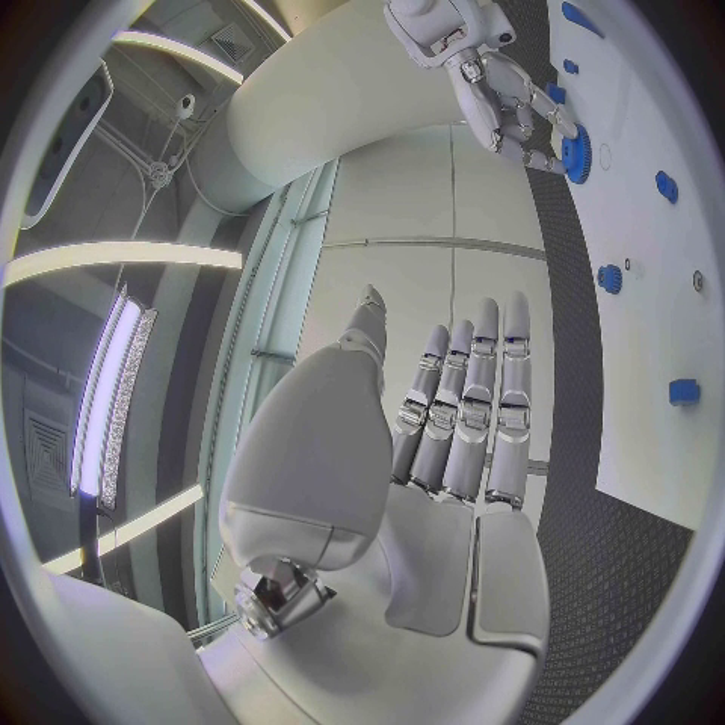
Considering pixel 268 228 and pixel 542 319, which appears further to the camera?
pixel 268 228

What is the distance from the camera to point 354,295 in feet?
3.52

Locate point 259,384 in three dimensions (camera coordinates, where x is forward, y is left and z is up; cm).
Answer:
(172.8, 97.9, -13.3)

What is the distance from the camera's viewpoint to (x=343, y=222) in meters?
1.21

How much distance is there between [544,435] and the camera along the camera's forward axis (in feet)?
2.17

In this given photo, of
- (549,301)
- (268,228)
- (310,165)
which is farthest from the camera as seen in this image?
(268,228)

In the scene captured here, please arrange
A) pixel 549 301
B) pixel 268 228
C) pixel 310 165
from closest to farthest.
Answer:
pixel 549 301 → pixel 310 165 → pixel 268 228

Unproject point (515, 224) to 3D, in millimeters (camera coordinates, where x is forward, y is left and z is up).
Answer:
(830, -798, 608)

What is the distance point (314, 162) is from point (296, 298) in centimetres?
93.8

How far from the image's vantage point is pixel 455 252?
36.56 inches

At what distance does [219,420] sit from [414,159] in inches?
85.12

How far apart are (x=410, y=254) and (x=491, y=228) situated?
462 millimetres

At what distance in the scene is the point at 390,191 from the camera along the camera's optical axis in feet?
3.67

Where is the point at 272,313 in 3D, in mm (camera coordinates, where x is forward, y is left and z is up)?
(1841, 903, 408)

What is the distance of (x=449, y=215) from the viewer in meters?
0.96

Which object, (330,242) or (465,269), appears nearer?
(465,269)

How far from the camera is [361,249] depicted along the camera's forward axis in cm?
112.7

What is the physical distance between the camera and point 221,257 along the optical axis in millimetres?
1100

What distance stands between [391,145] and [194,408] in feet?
7.43

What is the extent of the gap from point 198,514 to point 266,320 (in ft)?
5.15

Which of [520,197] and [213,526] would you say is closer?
[520,197]

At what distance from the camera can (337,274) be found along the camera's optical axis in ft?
3.80

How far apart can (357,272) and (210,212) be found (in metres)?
1.50
